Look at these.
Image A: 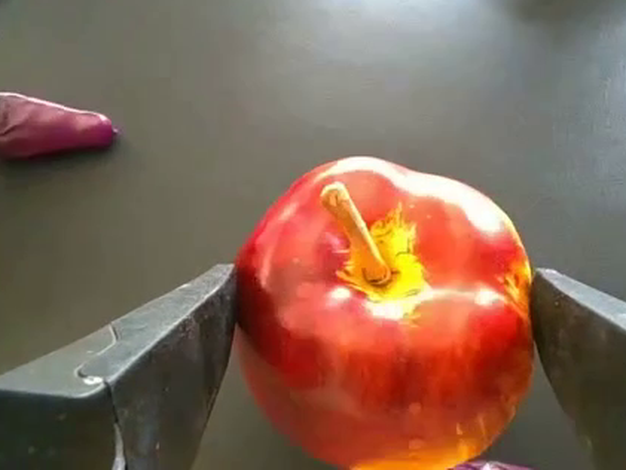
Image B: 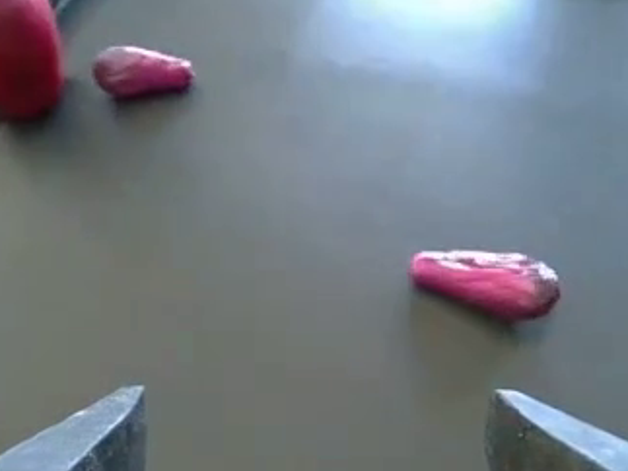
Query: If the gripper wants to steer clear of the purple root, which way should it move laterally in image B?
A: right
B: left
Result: B
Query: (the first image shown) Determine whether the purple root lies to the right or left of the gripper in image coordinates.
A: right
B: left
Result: B
